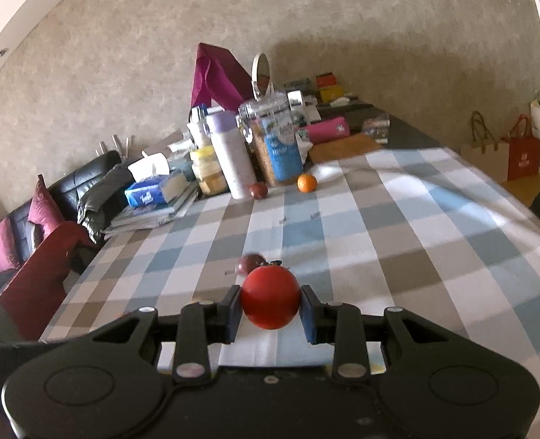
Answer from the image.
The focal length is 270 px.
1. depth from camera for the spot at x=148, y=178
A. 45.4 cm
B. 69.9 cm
B. 69.9 cm
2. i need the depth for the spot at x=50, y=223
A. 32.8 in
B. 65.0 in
B. 65.0 in
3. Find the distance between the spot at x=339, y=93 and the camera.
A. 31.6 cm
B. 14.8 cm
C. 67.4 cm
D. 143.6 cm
D. 143.6 cm
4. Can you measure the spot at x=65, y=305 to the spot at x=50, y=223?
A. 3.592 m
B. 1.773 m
B. 1.773 m
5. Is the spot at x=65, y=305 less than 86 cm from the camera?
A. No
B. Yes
B. Yes
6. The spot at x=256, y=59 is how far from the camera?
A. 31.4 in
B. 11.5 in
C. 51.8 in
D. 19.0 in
A. 31.4 in
